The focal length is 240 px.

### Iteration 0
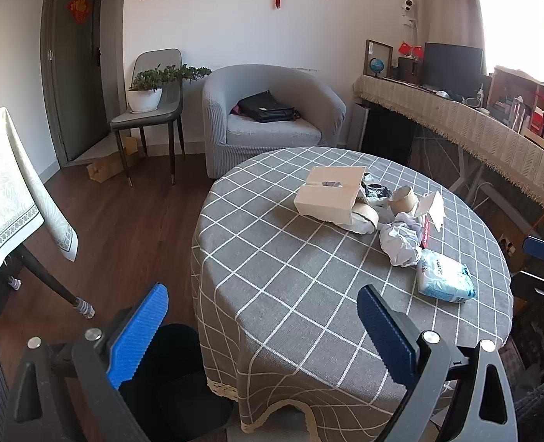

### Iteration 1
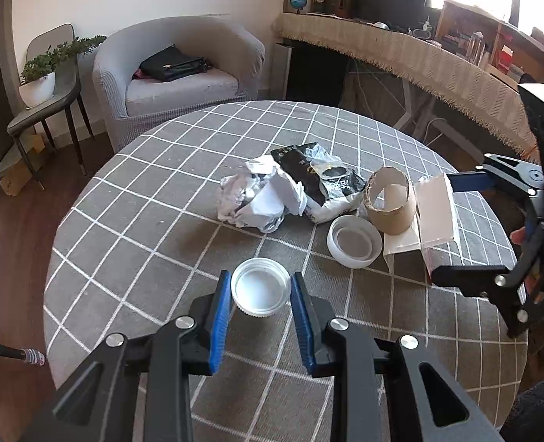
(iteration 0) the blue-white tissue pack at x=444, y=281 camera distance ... 19.1 cm
